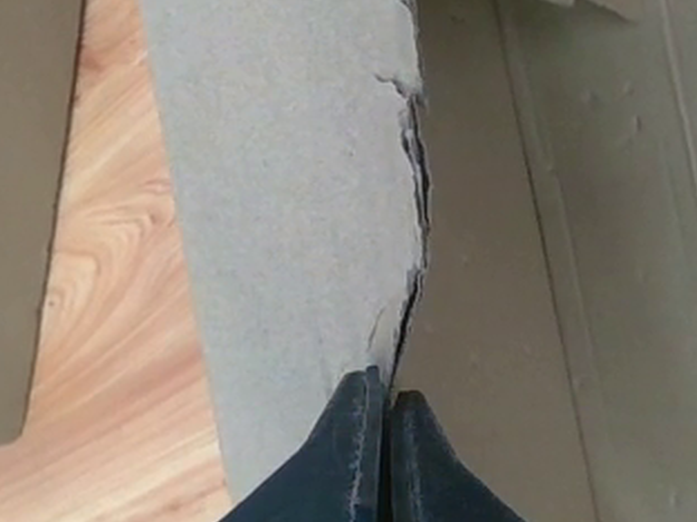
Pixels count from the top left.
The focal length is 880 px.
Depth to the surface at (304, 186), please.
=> about 0.155 m
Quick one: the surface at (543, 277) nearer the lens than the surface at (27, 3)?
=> yes
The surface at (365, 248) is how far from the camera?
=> about 0.149 m
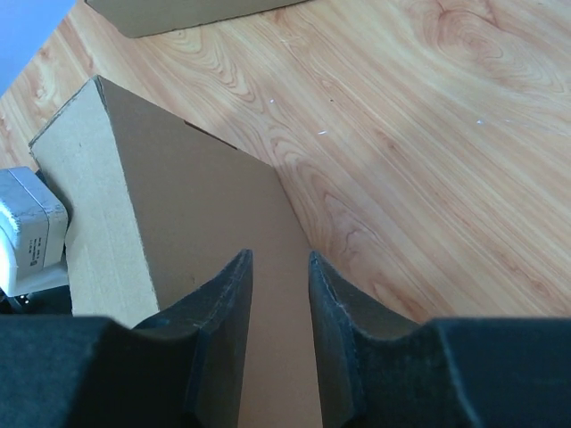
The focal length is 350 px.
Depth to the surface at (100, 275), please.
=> about 0.148 m
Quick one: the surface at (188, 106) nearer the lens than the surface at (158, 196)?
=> no
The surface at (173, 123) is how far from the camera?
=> about 0.201 m
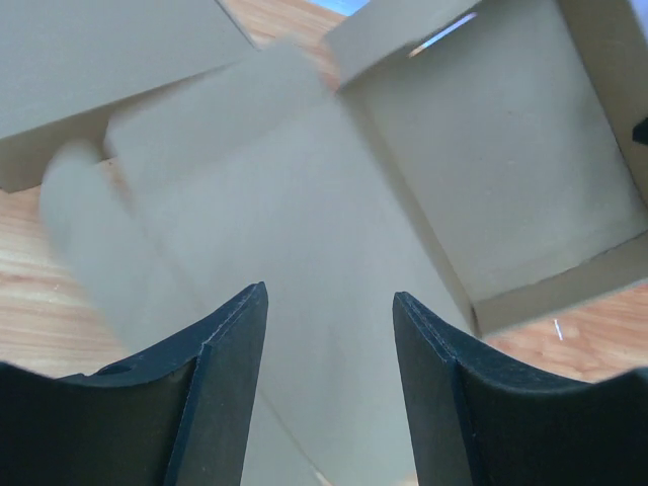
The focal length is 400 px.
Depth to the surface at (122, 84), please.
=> about 0.337 m
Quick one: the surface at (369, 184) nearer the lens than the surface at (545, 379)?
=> no
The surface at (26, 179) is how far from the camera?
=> about 0.330 m
